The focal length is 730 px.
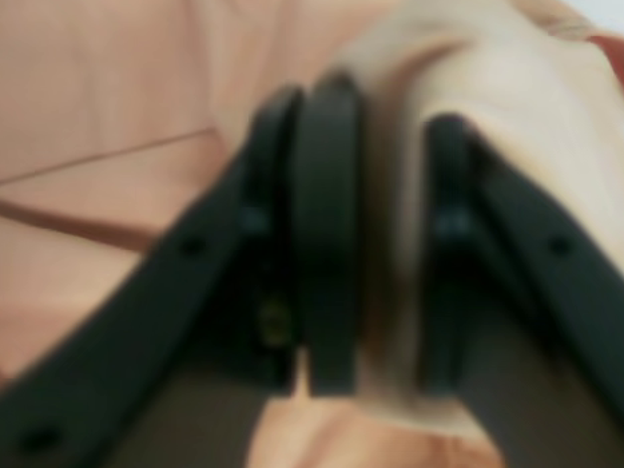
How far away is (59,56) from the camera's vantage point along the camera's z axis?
0.288 m

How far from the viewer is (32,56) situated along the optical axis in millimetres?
289

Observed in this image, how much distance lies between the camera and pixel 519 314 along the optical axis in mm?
78

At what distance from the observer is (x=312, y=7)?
291 millimetres

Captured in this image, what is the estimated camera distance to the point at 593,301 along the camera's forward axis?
0.072 m

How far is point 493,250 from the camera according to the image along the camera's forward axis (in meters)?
0.084
